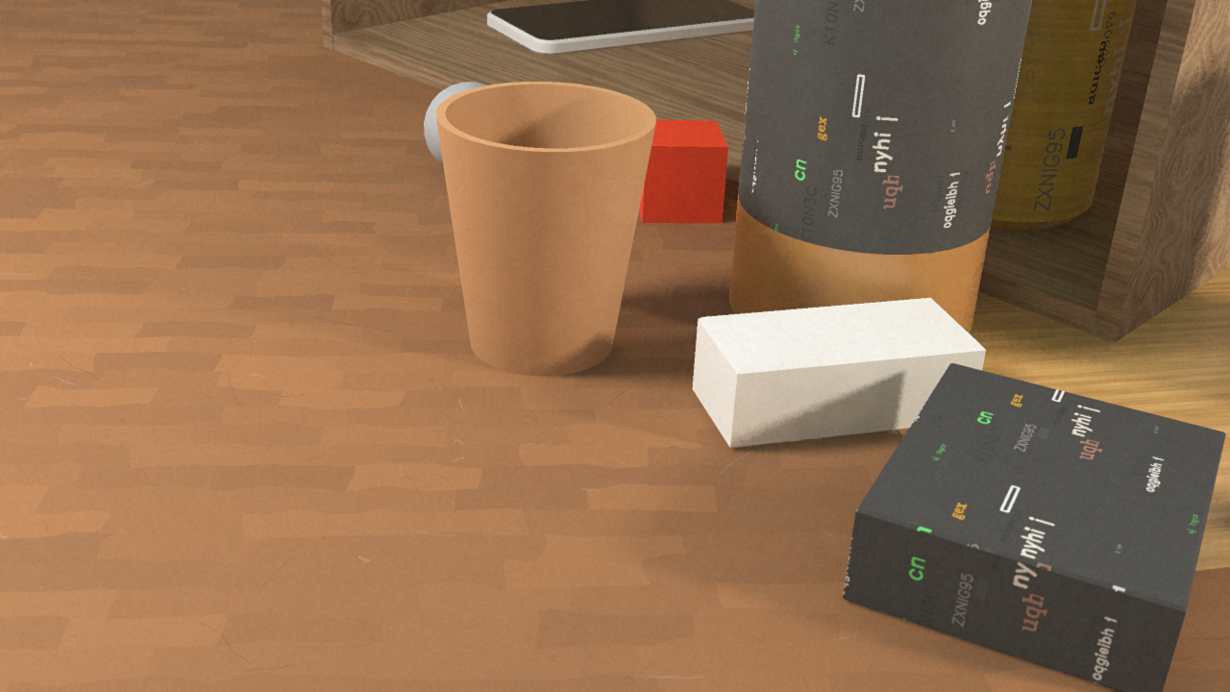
the cup at (544, 217) width (real):
0.058 meters
depth order the box at (1040, 527) vs the block at (685, 173) - farther:
the block
the cup at (544, 217)-the phone at (617, 23) closer to camera:
the cup
physical length of the cup at (544, 217):
0.097 meters
